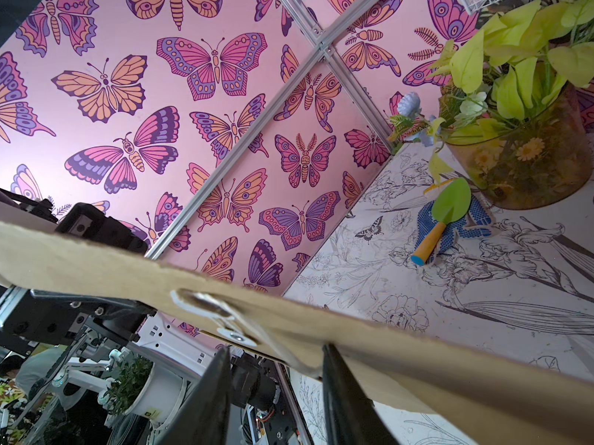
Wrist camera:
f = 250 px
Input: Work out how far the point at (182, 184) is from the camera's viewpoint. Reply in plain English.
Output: 71.7 centimetres.
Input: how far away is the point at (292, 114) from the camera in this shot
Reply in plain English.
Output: Close to 79.0 centimetres.
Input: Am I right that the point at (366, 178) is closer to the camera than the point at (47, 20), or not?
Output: no
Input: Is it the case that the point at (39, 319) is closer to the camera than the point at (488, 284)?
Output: yes
